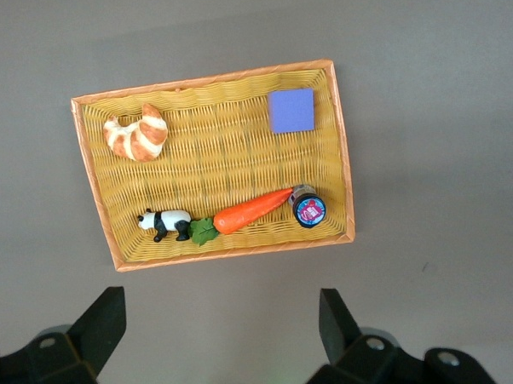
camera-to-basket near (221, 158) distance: 56.3 centimetres
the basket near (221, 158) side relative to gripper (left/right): left
